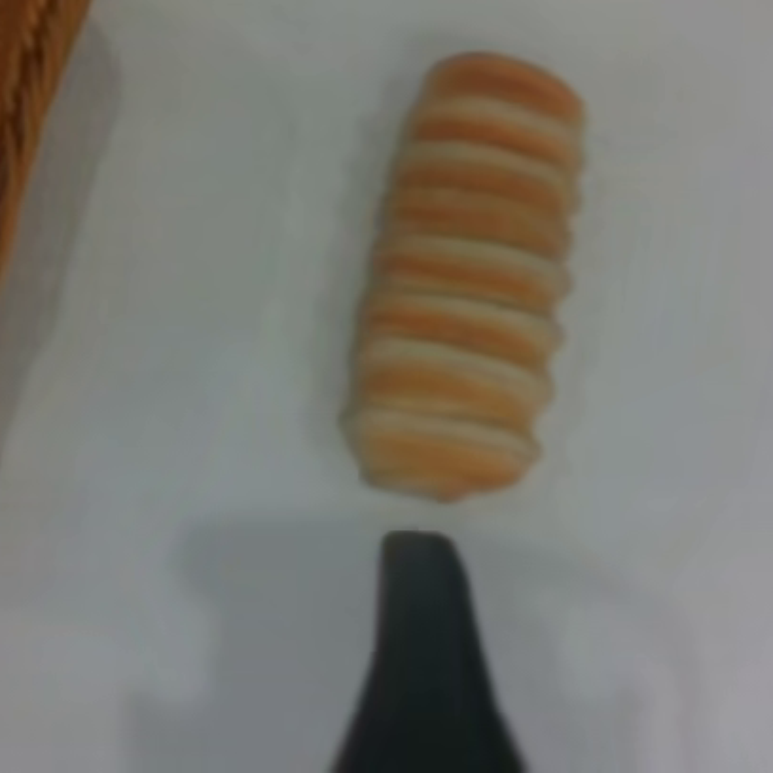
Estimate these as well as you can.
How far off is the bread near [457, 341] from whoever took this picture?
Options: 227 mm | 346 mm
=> 346 mm
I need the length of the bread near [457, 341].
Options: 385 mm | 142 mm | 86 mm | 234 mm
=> 142 mm
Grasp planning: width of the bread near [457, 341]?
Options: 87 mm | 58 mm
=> 58 mm
